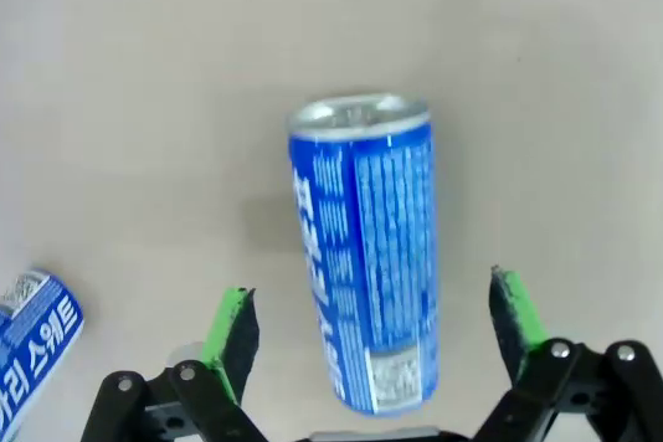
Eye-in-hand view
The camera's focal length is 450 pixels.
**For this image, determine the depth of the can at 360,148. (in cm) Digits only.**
14.0

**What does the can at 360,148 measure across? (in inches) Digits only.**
2.0

